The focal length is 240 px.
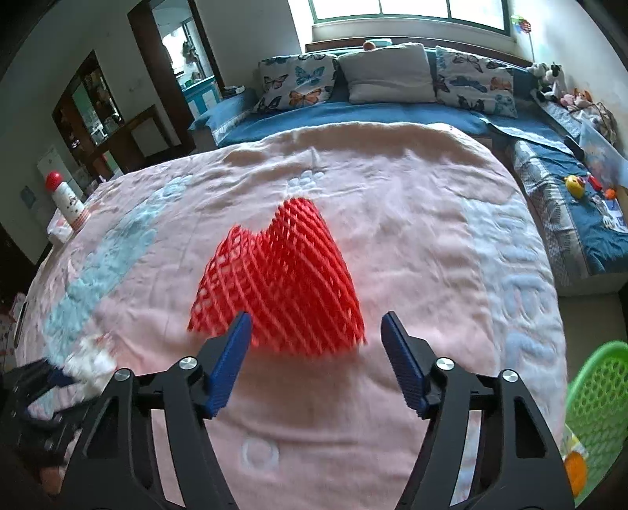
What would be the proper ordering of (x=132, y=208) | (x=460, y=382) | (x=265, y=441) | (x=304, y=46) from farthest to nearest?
(x=304, y=46)
(x=132, y=208)
(x=265, y=441)
(x=460, y=382)

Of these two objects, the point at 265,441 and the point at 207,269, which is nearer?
the point at 265,441

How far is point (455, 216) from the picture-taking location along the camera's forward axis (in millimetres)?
198

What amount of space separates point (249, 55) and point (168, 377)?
2.19 meters

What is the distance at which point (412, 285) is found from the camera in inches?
6.54

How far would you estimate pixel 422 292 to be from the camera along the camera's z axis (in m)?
0.16

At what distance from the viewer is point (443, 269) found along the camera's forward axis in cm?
16.9

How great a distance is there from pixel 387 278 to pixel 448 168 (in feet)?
0.56

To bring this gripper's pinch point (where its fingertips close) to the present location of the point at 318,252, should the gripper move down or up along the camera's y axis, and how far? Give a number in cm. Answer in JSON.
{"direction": "up", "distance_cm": 3.7}

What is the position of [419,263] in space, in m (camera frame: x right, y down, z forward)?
(0.081, 0.008, 0.176)

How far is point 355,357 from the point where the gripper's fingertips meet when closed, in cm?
4.1

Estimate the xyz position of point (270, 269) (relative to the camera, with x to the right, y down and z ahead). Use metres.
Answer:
(-0.033, 0.012, 0.173)

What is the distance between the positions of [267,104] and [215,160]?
1.40 m

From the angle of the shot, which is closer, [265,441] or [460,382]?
[460,382]

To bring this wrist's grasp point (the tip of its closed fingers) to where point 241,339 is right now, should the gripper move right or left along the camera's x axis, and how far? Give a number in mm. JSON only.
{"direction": "left", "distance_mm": 35}

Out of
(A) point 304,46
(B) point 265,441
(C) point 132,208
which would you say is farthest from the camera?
(A) point 304,46

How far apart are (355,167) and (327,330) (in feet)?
0.67

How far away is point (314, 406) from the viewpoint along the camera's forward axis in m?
0.13

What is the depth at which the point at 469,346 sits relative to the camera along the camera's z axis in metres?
0.13

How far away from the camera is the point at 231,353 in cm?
8.8

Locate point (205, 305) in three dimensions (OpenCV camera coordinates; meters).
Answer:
(-0.083, 0.039, 0.165)

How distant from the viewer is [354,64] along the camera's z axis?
124.9 cm

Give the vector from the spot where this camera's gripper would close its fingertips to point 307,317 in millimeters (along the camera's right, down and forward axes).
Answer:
(-6, 3, 15)

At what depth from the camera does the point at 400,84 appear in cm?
121.8

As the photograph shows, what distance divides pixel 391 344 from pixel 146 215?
0.40 m

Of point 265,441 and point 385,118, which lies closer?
point 265,441

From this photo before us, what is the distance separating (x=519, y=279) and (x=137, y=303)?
37.1 centimetres
